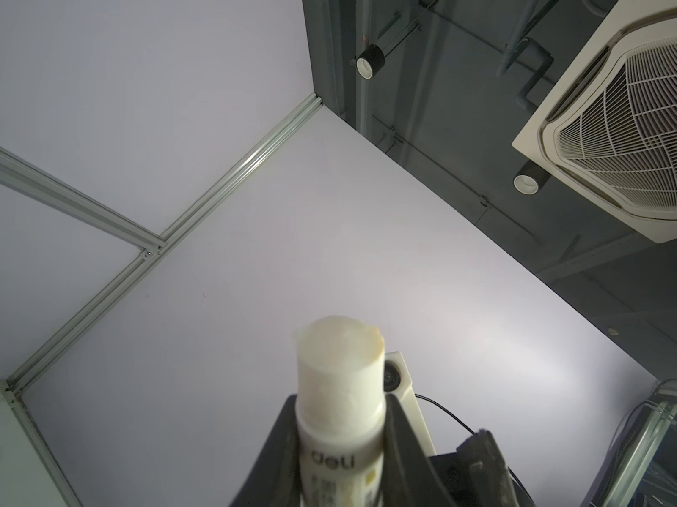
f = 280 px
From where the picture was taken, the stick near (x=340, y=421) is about 3 inches away.
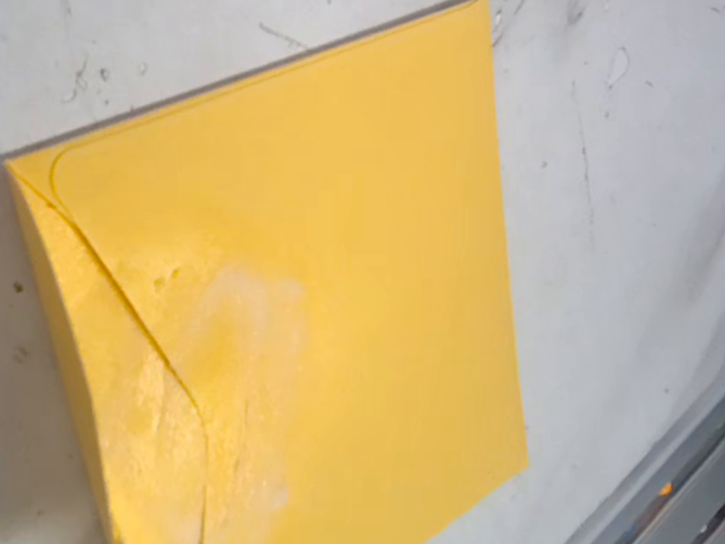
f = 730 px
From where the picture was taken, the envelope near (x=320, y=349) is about 6 inches away.
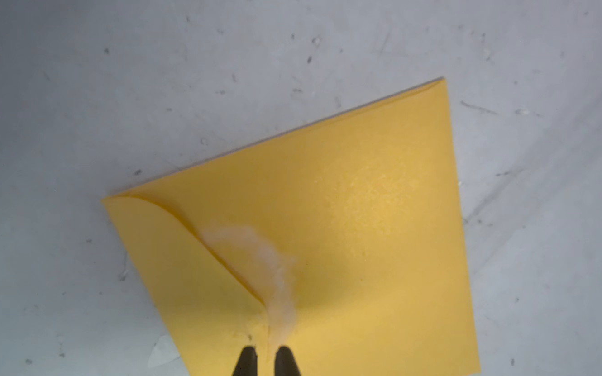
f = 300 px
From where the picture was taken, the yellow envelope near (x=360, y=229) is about 4 inches away.
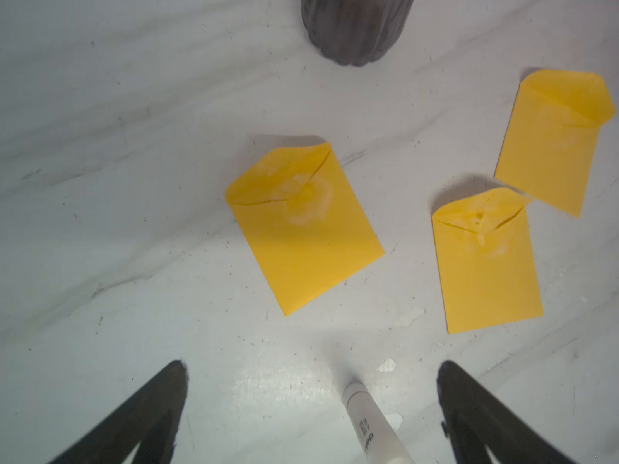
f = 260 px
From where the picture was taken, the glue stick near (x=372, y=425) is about 7 inches away.
